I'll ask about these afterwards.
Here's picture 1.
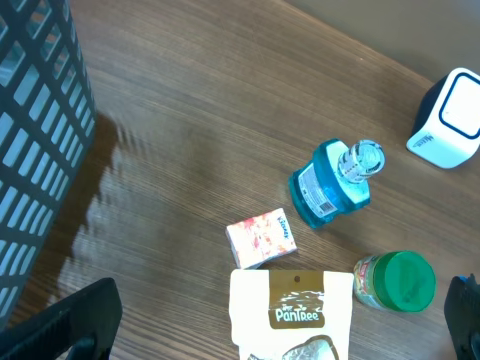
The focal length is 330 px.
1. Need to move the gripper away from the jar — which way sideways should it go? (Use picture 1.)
left
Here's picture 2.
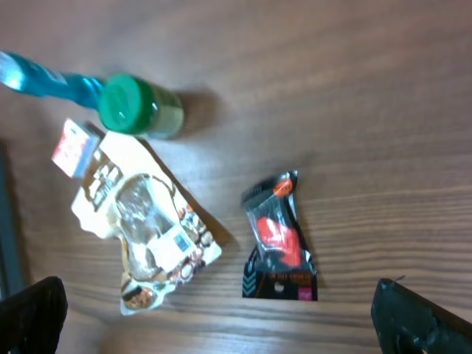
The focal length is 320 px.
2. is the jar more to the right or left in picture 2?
left
